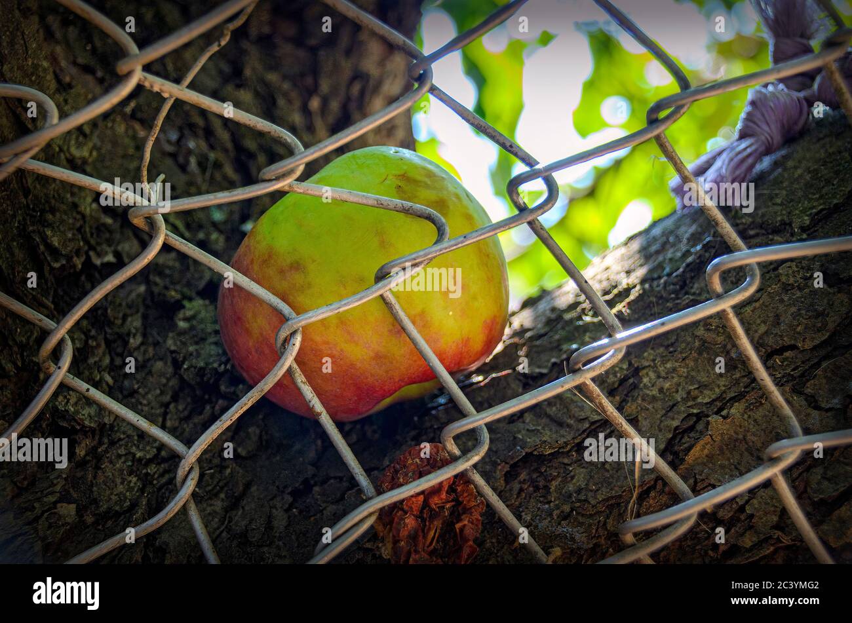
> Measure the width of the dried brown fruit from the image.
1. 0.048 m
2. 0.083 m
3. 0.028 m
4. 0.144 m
3
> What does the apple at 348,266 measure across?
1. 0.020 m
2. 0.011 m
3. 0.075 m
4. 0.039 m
3
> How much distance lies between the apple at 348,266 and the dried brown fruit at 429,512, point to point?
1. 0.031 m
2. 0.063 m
2
